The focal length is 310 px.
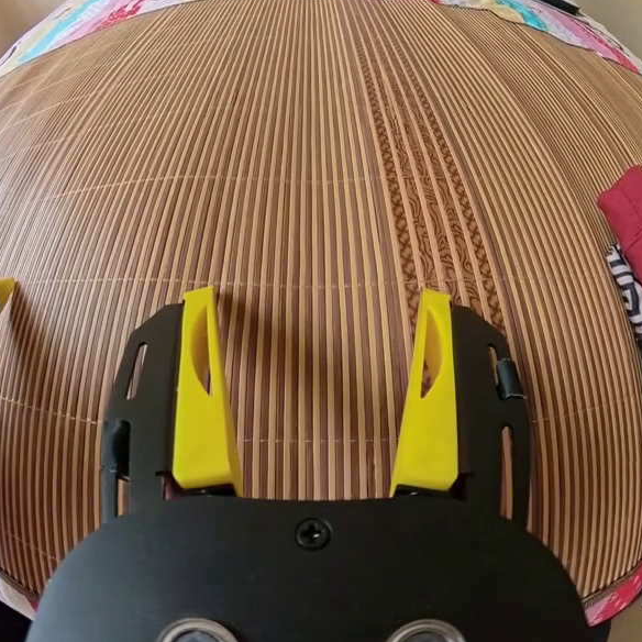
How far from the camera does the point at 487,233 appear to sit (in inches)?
7.10

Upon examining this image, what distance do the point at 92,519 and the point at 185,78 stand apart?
1.273 ft

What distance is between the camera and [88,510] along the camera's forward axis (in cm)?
12.1

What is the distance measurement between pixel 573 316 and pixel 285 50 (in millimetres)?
378

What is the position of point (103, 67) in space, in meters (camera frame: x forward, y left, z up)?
(0.275, 0.308, 0.352)

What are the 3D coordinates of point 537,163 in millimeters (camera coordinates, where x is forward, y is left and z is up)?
(202, -184, 129)

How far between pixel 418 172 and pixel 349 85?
0.416ft

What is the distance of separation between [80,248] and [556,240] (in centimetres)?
34.2

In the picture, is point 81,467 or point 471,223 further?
point 471,223

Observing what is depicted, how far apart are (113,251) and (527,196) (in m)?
0.300

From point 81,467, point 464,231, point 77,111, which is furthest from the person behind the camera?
point 77,111

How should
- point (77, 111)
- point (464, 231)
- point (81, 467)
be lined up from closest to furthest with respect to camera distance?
1. point (81, 467)
2. point (464, 231)
3. point (77, 111)

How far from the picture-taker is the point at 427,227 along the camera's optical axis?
18.2 centimetres

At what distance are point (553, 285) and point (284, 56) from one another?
339mm

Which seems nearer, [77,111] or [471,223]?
[471,223]

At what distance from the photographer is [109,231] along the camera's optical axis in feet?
0.596

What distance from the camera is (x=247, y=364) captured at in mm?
153

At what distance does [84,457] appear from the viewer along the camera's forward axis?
13.2 cm

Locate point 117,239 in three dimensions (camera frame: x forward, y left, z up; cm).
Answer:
(18.0, 14.0, 5.4)

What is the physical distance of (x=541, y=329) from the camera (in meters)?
0.158

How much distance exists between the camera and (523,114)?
22.2cm

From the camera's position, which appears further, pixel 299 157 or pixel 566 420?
pixel 299 157

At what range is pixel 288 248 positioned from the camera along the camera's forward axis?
6.93 inches
